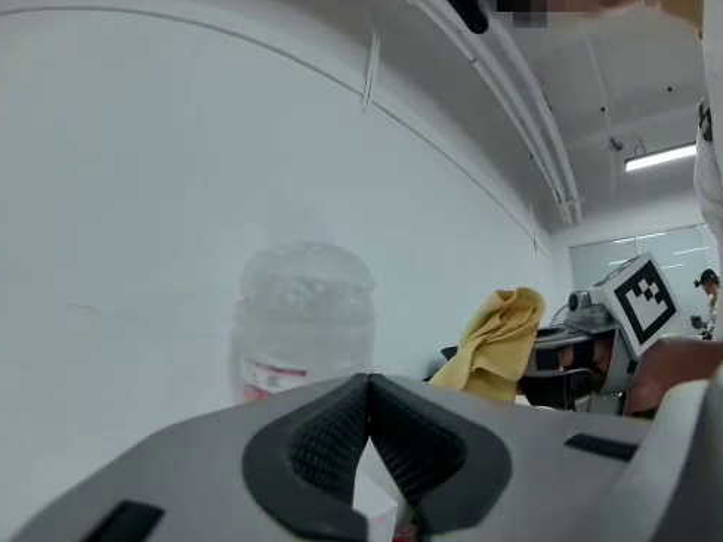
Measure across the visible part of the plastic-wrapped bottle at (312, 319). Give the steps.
Actual size ~ 22.5 cm
Edge pixels: (235, 324), (372, 316)
Apparent size = sqrt((372 - 235)**2 + (324 - 316)**2) = 137 px
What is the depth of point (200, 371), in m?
0.388
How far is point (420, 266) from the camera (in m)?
0.846
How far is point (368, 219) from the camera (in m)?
0.723
